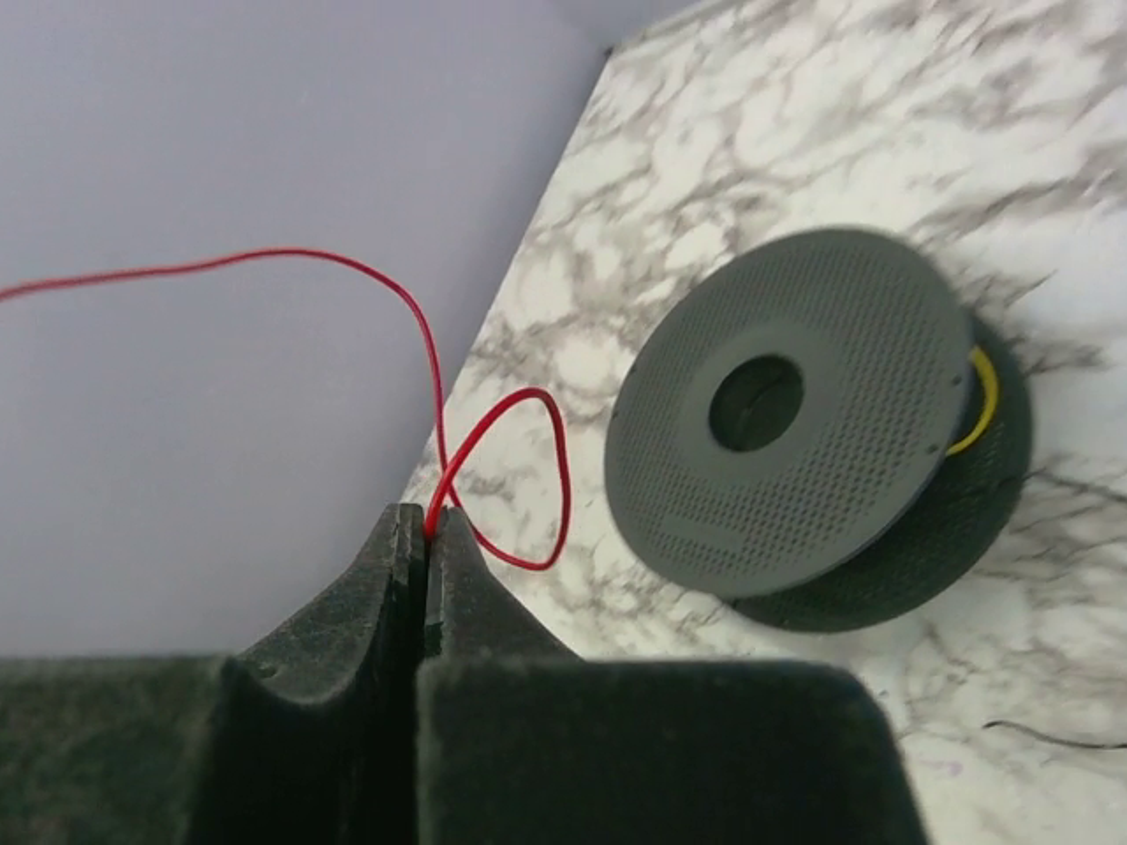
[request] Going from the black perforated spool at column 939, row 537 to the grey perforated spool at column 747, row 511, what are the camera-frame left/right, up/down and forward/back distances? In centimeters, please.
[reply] left by 8.3 centimeters, up by 1.1 centimeters, forward by 1.3 centimeters
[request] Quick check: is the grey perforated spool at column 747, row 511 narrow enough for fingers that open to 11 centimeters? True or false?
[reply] false
